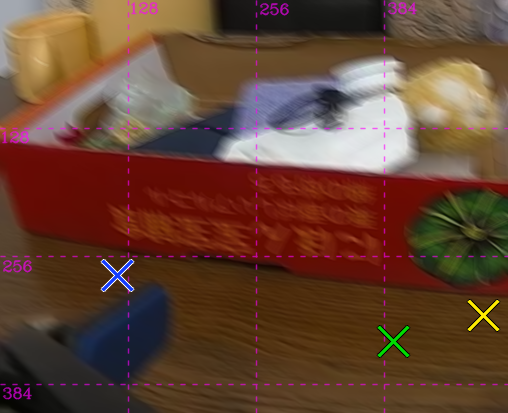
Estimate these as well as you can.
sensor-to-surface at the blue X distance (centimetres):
33.3
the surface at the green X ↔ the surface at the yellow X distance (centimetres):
4.9
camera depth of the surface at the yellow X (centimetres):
27.3
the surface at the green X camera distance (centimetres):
26.7
